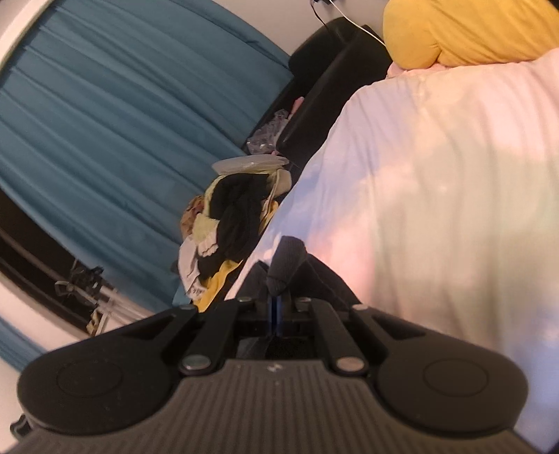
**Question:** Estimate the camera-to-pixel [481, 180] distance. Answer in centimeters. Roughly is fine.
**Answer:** 21 centimeters

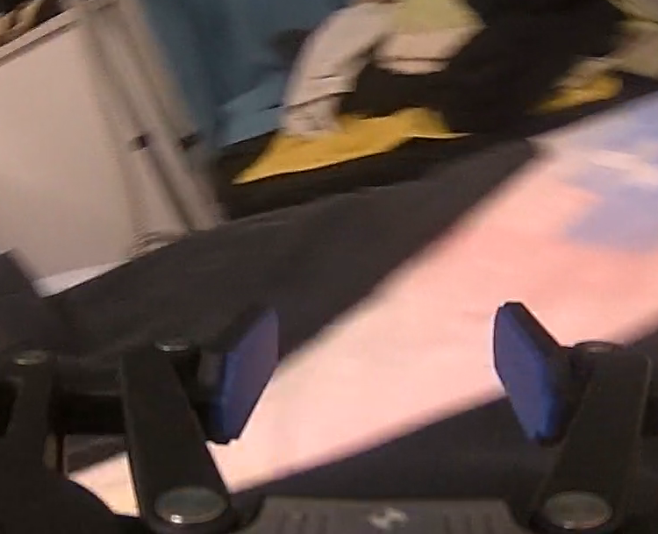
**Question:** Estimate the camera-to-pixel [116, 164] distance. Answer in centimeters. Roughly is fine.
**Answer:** 175 centimeters

